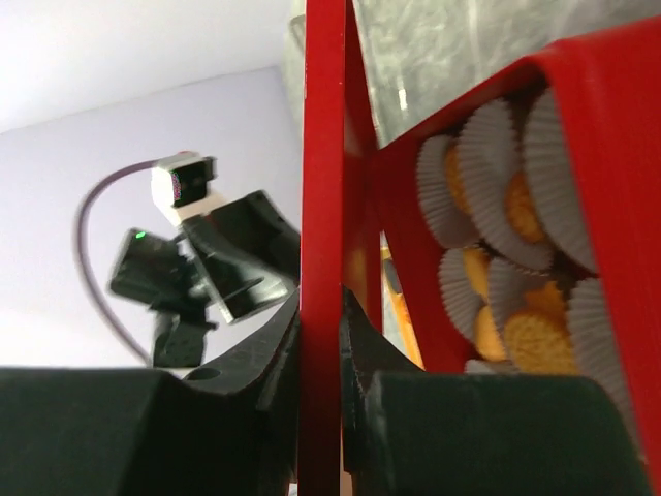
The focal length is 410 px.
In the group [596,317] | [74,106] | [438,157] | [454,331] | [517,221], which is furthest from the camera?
[74,106]

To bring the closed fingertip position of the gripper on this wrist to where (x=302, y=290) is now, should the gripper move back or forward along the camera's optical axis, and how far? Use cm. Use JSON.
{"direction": "back", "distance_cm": 3.9}

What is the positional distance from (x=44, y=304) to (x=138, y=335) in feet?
0.674

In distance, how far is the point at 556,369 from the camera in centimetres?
21.0

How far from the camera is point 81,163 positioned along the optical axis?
85.8 cm

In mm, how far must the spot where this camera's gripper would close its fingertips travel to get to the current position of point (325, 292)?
40

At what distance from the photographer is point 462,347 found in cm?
32.2

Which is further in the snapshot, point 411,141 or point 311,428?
point 411,141

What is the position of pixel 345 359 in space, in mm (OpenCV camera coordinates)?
(1, 24, 85)

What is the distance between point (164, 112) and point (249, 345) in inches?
36.28

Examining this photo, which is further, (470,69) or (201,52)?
(201,52)

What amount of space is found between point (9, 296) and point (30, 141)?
331mm

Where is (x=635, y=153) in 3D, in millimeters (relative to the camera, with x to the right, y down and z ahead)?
(82, -25, 111)

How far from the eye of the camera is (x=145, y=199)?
2.923ft

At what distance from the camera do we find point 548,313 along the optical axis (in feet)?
0.715

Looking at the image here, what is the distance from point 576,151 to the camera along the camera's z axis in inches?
4.46

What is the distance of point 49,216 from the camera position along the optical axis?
2.806 ft

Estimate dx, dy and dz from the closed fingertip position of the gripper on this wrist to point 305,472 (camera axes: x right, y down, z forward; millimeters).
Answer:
(-3, 40, -46)

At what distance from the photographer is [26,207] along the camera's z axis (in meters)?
0.845

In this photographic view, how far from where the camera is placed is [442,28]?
26.0 cm

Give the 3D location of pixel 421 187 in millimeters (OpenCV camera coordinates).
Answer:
(64, -45, 314)

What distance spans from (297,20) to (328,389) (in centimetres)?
62.8

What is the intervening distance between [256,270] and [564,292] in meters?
0.222

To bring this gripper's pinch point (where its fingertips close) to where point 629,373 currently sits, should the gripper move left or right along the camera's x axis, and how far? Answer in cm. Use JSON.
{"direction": "right", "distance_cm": 8.8}

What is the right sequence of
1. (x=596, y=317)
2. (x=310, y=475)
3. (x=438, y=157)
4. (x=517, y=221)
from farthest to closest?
(x=438, y=157)
(x=517, y=221)
(x=596, y=317)
(x=310, y=475)

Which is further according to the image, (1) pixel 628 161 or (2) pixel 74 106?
(2) pixel 74 106

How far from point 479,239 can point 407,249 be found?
0.187 feet
